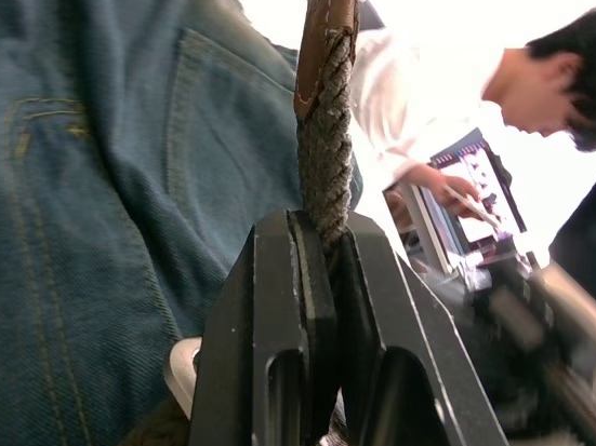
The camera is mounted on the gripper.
How far does the camera sit from the braided belt seen at (325,123) (cm)?
7.6 centimeters
How far does the camera sit from point (571,42) (cm)?
87.9 centimeters
How far does the camera sit from point (351,276) (cm)?
6.8 centimeters
How far does the camera sit from point (185,176) (cm)?
23.8 centimeters
How far does the camera sit from point (255,164) (cm)?
29.5 centimeters
How far does the camera sit from point (339,135) (cm)?
7.5 centimeters
What's the spatial distance between the braided belt seen at (325,123) and point (12,378) (cm)?
13.2 centimeters
Estimate how far point (339,135) lies from point (351,276) in the physical scene. In cm, please.
2.5 centimeters
